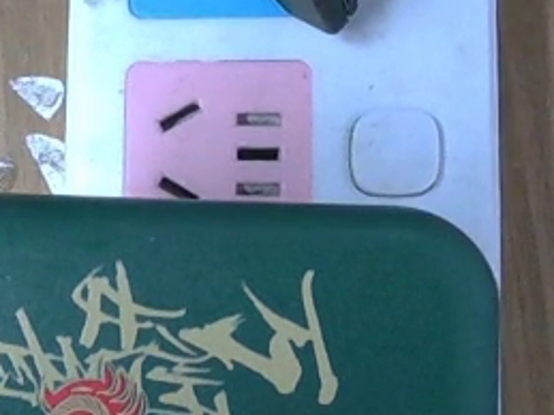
### Tell me how far into the scene the spot at pixel (368,343) sits, measured from the camera. (in mm)
The spot at pixel (368,343) sits about 76 mm away.

### Quick one: the spot at pixel (152,18) nearer the lens than the spot at pixel (56,253)? Reply YES or NO.
NO

### What is the Euclidean distance between the spot at pixel (368,343) and the spot at pixel (223,306)? (in mm)
Best guess: 13 mm.

### How much farther off is the spot at pixel (191,7) than the spot at pixel (99,349)? (in mm)
Roughly 78 mm farther from the camera.

### What distance separates the spot at pixel (122,289) from the camera? (in mm)
74 mm from the camera.

